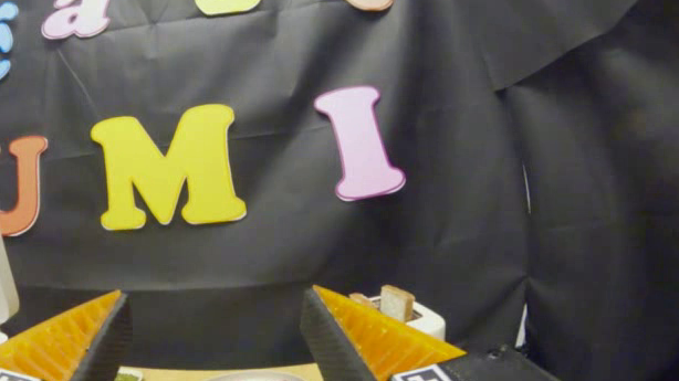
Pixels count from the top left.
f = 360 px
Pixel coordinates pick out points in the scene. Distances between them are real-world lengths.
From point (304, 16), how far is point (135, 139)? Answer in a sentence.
The distance is about 56.1 centimetres.

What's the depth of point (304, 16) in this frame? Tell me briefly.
82.7 centimetres.

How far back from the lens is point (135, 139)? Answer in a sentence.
Point (135, 139) sits about 71.1 centimetres away.

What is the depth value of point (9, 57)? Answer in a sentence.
That's 62.2 centimetres.

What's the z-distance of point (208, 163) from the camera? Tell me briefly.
75.4 centimetres, roughly.

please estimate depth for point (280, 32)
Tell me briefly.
81.6 centimetres or so.

